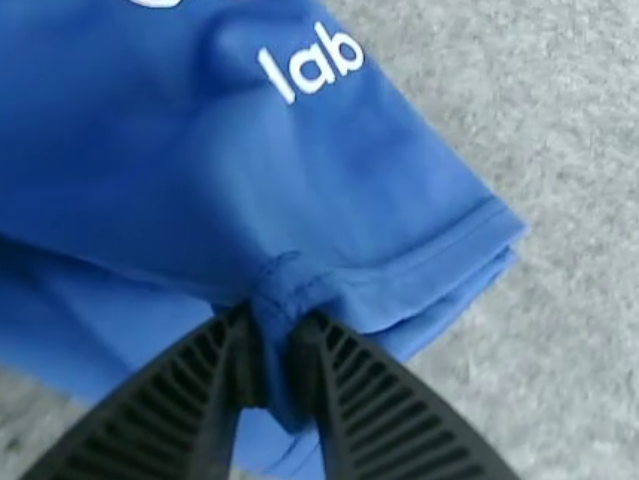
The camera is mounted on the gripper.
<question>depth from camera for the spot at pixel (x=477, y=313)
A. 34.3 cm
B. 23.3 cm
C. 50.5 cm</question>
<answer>B.</answer>
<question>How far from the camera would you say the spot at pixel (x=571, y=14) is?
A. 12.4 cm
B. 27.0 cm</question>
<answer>B.</answer>
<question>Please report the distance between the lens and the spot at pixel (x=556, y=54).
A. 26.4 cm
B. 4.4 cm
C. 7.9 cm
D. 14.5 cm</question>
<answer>A.</answer>
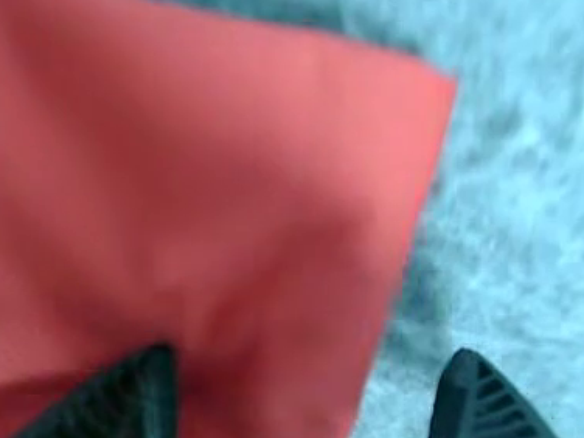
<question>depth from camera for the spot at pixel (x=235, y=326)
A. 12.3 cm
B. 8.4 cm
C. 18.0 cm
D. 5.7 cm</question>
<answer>A.</answer>
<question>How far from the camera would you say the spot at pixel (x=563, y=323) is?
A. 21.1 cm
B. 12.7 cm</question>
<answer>B.</answer>
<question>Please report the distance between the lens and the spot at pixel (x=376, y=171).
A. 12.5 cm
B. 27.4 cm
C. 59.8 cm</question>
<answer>A.</answer>
